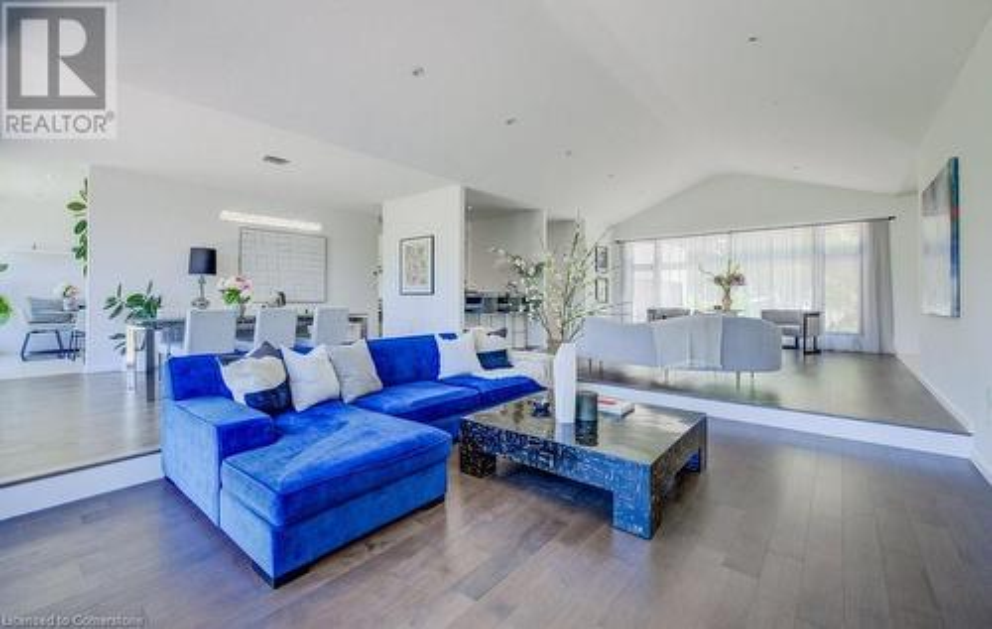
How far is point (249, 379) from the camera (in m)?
2.525
